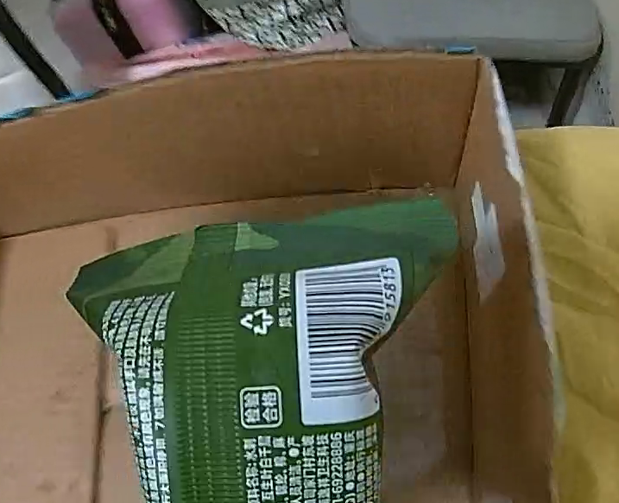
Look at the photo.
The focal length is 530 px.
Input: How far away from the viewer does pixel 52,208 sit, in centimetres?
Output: Depth: 29.9 centimetres.
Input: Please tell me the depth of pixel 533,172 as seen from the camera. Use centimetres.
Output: The camera is 28.1 centimetres from pixel 533,172.
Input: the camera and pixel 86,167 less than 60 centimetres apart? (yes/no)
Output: yes
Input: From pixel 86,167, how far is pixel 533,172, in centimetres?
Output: ~24.1 centimetres
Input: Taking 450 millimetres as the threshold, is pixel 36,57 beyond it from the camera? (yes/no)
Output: yes
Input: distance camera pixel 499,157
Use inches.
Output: Depth: 7.4 inches.
